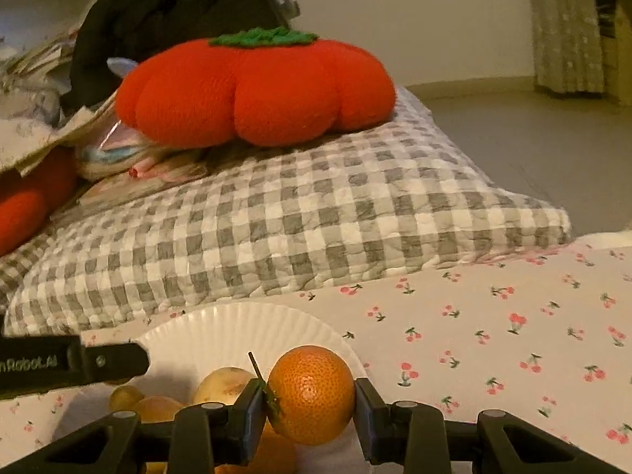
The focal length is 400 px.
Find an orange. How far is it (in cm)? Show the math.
Position in the image: (310, 382)
Opposite edges: (310, 346), (310, 445)
Size in the image = 445 - 346 = 99 px
Real size ≈ 3.3 cm
Depth = focal length · real size / size in the image = 400 · 3.3 / 99 = 13.3 cm
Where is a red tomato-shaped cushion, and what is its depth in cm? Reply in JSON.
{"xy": [279, 86], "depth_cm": 37.0}
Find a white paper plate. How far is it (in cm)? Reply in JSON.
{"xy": [186, 348], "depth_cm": 26.6}
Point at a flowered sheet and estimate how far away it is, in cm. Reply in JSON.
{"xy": [619, 350], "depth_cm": 20.2}
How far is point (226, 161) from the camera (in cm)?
45.7
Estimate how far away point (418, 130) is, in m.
0.412
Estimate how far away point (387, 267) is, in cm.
32.4
